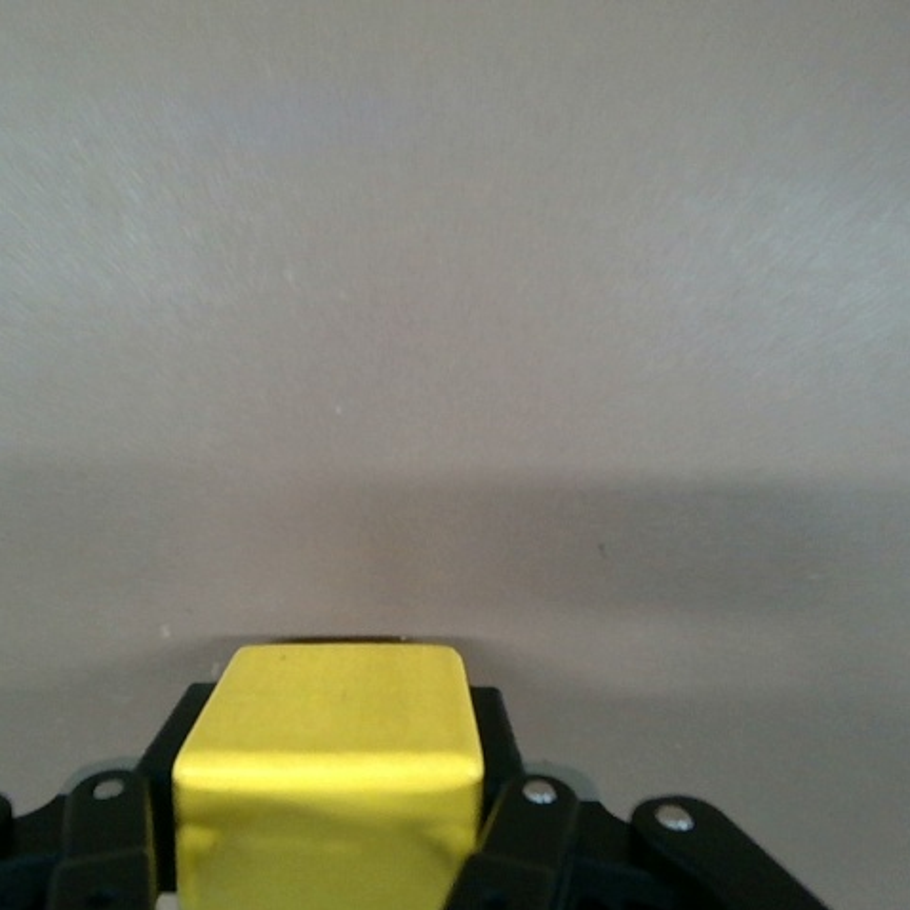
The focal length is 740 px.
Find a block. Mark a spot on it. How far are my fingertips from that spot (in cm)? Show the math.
Where the fingertips would meet: pixel (348, 728), depth ≈ 16.4 cm
Block: pixel (324, 771), depth ≈ 11.8 cm
Forward = object depth − fingertip depth = 11.8 − 16.4 = -4.6 cm
Right of the fingertips ≈ -0.1 cm
Down from the fingertips ≈ -1.0 cm
Straight-line distance = √(forward² + right² + down²) = √((-4.6)² + (-0.1)² + (-1.0)²) = 4.7 cm
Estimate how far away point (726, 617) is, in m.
0.178
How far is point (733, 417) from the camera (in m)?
0.172
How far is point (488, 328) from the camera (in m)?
0.168
